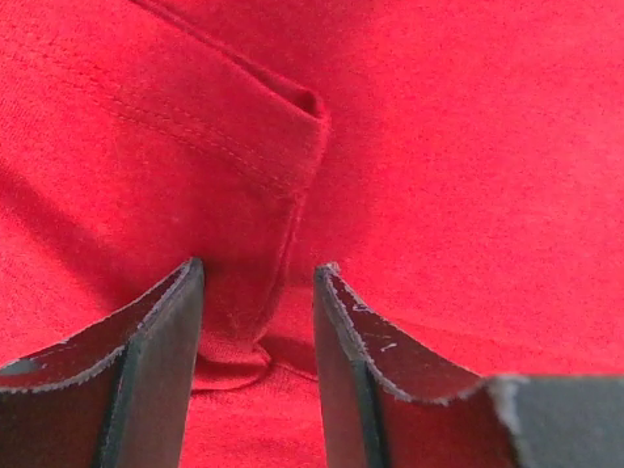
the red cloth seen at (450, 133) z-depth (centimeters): 16.0
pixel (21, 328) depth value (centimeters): 14.6
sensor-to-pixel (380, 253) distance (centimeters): 17.0
